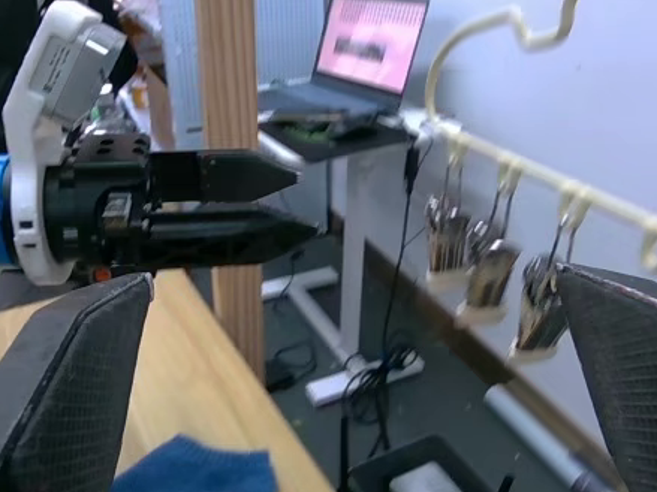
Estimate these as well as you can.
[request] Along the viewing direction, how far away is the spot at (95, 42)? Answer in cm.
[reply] The camera is separated from the spot at (95, 42) by 19.7 cm.
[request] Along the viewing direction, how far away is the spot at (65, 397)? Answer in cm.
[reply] The camera is separated from the spot at (65, 397) by 7.0 cm.
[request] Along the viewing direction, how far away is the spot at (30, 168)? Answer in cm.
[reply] The camera is separated from the spot at (30, 168) by 21.4 cm.
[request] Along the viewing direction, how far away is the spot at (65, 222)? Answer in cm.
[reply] The camera is separated from the spot at (65, 222) by 22.2 cm.
